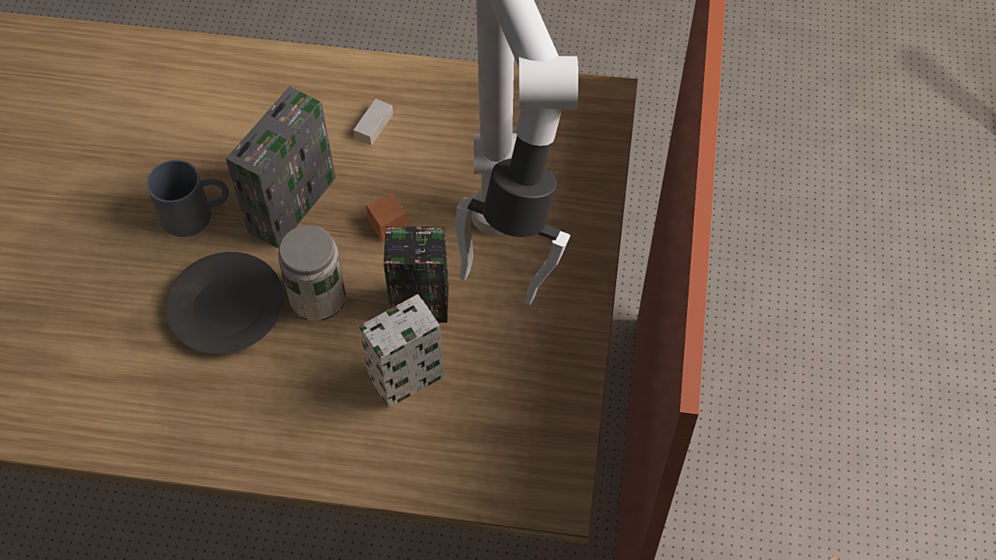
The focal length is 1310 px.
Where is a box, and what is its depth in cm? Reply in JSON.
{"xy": [417, 267], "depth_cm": 182.9}
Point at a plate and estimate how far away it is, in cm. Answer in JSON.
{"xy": [224, 302], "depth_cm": 197.9}
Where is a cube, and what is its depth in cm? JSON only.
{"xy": [386, 215], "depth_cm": 201.1}
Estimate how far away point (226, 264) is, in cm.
200.5
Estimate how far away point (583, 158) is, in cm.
212.2
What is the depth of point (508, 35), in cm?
146.8
